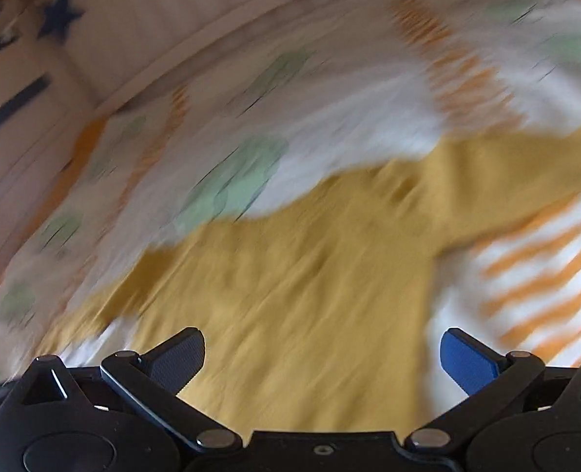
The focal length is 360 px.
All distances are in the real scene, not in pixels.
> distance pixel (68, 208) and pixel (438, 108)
964 millimeters
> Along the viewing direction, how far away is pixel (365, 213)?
351 millimeters
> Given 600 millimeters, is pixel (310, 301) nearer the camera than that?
yes
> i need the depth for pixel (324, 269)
329 millimeters
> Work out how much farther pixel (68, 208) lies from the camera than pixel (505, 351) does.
721 millimeters
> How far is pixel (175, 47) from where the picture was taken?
1158 millimeters
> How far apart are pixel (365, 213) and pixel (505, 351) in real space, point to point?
198 millimeters
